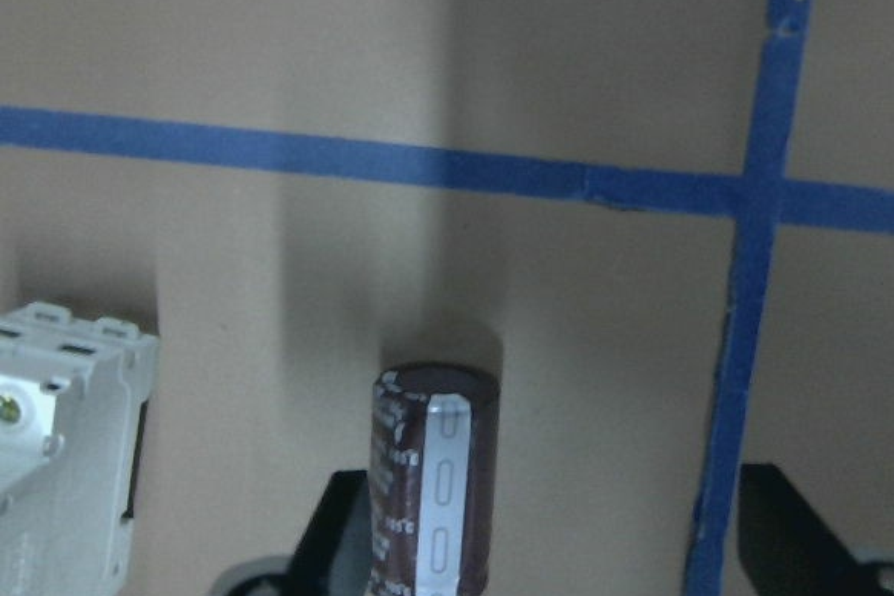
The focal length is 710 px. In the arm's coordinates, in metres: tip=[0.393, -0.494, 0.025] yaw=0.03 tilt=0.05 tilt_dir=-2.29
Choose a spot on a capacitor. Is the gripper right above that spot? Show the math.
Capacitor: pixel (434, 411)
Spot straight below the gripper: (546, 448)
Gap right in the image ≈ -0.024 m
Gap up in the image ≈ 0.023 m
Image right, in the arm's axes = (cos(yaw), sin(yaw)) = (cos(0.03), sin(0.03)) = (1.000, 0.030)
Image up, in the arm's axes = (-sin(yaw), cos(yaw)) = (-0.030, 1.000)
Move = gap right * image right + gap up * image up = -0.024 * (1.000, 0.030) + 0.023 * (-0.030, 1.000) = (-0.025, 0.022) m
New position = tip + move = (0.393, -0.494) + (-0.025, 0.022) = (0.368, -0.472) m
Length of the move = sqrt((-0.025)^2 + 0.022^2) = 0.033 m
Lined up (within 0.02 m)? 0.033 >= 0.02, so no
